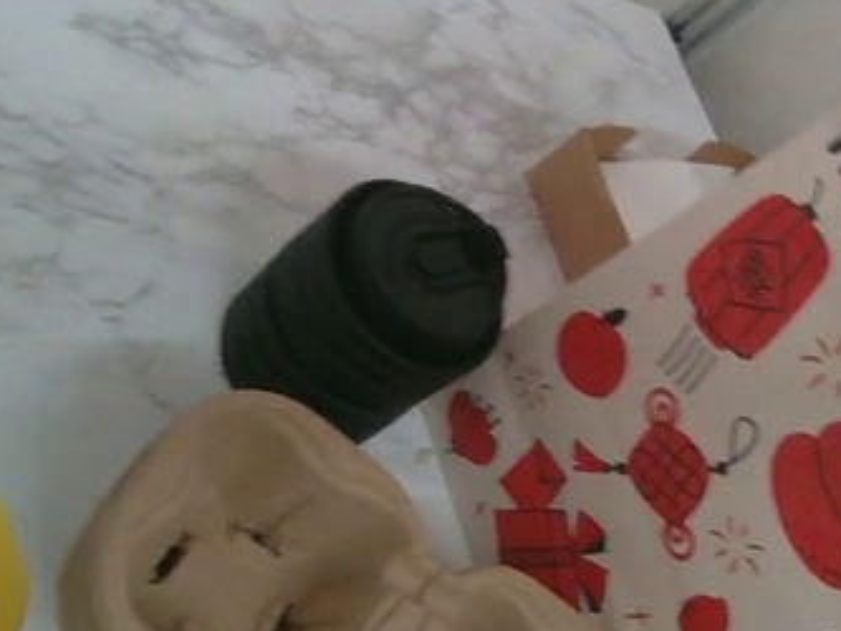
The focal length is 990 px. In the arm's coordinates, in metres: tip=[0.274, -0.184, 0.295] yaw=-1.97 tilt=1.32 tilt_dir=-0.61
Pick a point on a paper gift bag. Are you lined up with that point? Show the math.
Paper gift bag: pixel (774, 442)
Spot straight below the gripper: below the image
Gap right in the image ~ 0.209 m
Gap up in the image ~ 0.143 m
Image right, in the arm's axes = (cos(yaw), sin(yaw)) = (cos(-1.97), sin(-1.97)) = (-0.389, -0.921)
Image up, in the arm's axes = (-sin(yaw), cos(yaw)) = (0.921, -0.389)
Move = gap right * image right + gap up * image up = 0.209 * (-0.389, -0.921) + 0.143 * (0.921, -0.389) = (0.050, -0.248) m
Goal = tip + move = (0.274, -0.184) + (0.050, -0.248) = (0.324, -0.432) m
Length of the move = sqrt(0.050**2 + (-0.248)**2) = 0.253 m
Lined up (within 0.02 m)? 0.253 >= 0.02, so no
